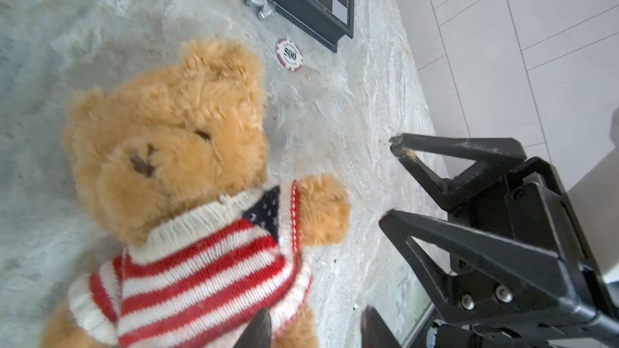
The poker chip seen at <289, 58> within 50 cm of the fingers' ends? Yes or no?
yes
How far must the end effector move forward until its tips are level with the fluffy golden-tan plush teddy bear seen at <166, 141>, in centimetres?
6.9
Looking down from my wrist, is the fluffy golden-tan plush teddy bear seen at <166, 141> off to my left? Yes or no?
yes
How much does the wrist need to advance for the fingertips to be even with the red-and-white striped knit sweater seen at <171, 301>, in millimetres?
37
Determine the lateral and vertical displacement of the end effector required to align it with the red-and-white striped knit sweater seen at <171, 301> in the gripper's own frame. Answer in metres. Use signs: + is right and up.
(-0.083, -0.035)
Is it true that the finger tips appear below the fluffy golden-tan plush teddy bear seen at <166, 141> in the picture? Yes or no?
yes
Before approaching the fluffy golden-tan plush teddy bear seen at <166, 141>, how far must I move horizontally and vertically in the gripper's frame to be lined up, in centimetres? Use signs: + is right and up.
(-8.1, 4.6)
